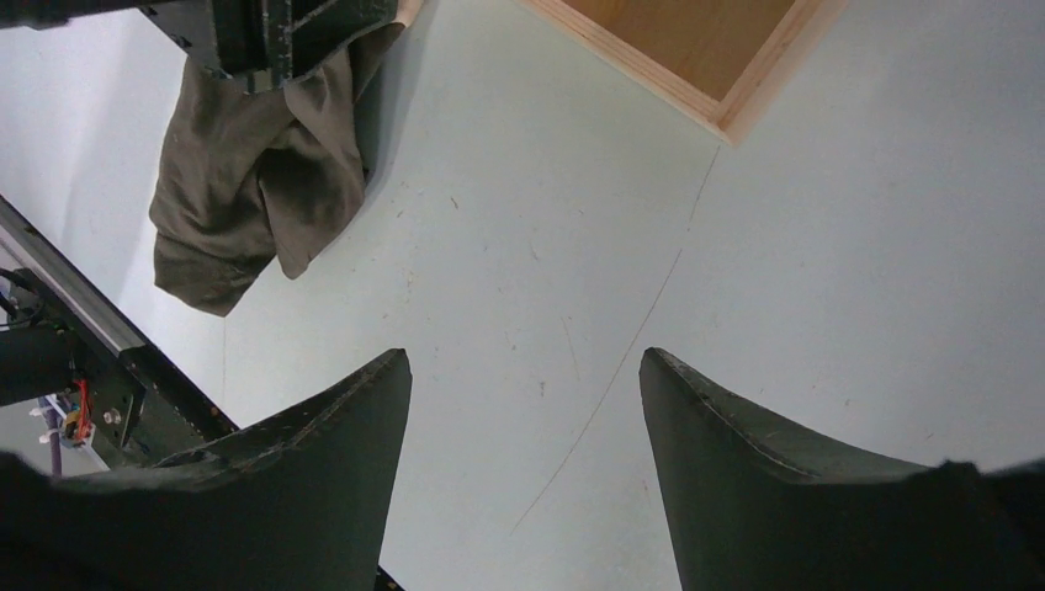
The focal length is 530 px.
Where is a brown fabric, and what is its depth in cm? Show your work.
Pixel: (259, 185)
Endpoints: (173, 115), (362, 171)
Size in the image = √((362 − 173)² + (171 − 115)²) = 197 px
True size ≈ 11.6 cm
Depth = focal length × true size ÷ size in the image = 530 × 11.6 ÷ 197 = 31.2 cm
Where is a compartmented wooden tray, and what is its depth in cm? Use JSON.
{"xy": [712, 52], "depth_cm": 22.1}
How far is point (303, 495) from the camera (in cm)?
7.8
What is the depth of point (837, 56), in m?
0.205
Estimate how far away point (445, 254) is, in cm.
29.7
